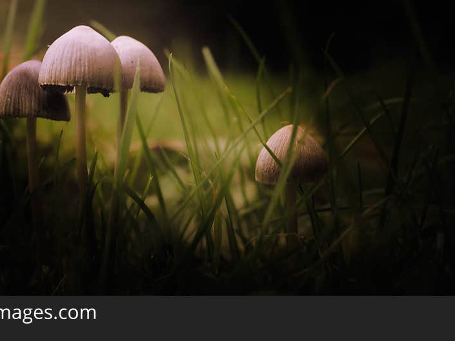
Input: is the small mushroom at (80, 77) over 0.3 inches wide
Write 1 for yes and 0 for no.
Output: 1
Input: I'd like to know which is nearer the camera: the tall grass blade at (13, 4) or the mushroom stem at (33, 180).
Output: The mushroom stem.
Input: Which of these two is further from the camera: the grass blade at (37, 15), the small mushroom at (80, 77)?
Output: The grass blade.
